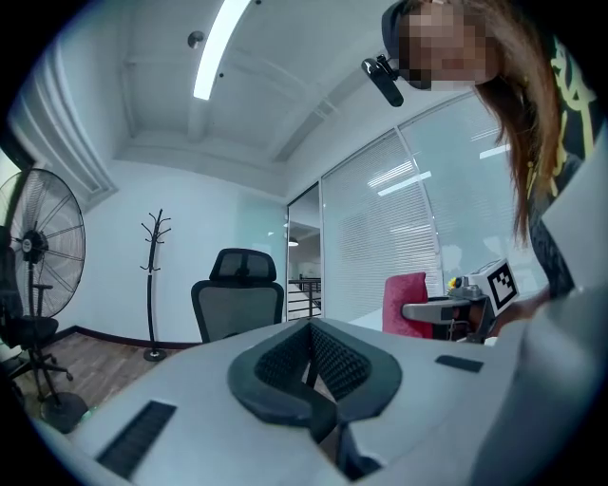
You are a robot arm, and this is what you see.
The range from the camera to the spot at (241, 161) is 2303mm.
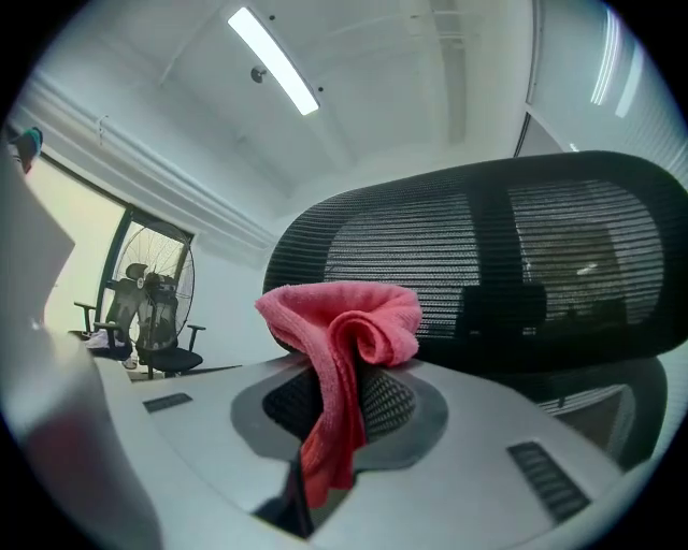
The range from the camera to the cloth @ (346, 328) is 86mm.
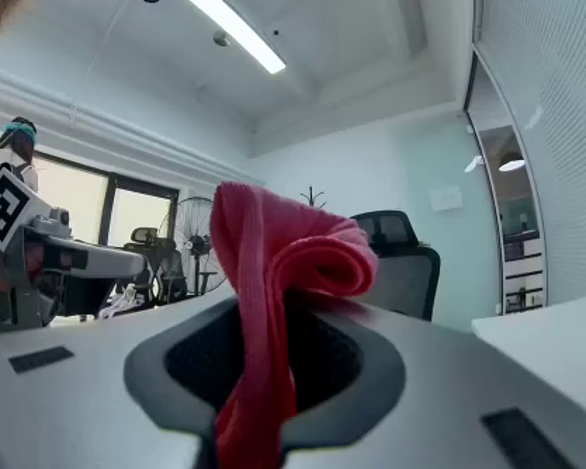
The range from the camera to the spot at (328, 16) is 1595mm.
